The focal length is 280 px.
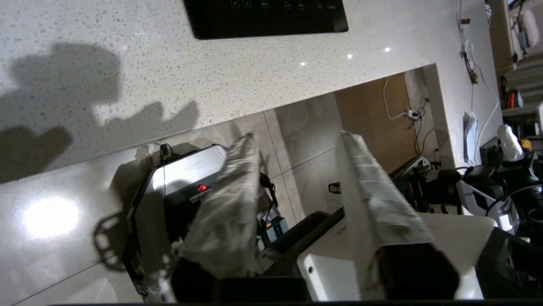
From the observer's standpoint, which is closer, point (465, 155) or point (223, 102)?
point (223, 102)

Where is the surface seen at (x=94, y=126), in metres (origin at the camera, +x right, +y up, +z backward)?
(-0.162, 0.028, -0.250)

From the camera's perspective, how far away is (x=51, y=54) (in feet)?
0.774

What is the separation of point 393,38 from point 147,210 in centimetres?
82.4

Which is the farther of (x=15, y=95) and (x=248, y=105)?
(x=248, y=105)

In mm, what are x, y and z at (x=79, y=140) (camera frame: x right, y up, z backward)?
(-171, 15, -242)

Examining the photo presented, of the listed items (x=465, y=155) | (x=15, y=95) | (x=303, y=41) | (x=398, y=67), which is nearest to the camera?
(x=15, y=95)

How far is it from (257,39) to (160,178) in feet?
2.105

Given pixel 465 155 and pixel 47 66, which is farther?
pixel 465 155

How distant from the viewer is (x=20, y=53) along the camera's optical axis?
22.6 cm

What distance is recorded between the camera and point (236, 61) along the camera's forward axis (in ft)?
1.173

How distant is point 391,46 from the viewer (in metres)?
0.591

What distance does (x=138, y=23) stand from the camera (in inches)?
11.38

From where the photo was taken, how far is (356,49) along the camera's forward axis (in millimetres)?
517

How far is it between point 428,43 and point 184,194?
82.9 cm

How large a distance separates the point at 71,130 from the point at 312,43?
358 mm

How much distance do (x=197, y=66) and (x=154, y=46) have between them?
0.164 feet

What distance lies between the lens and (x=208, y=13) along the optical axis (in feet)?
1.100

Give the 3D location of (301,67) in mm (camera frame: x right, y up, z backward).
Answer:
(45, 139, -433)

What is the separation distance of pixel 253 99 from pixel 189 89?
0.090m

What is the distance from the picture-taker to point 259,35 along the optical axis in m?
0.381

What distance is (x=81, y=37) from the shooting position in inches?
10.11

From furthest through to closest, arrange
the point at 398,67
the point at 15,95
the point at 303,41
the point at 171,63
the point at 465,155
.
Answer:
1. the point at 465,155
2. the point at 398,67
3. the point at 303,41
4. the point at 171,63
5. the point at 15,95
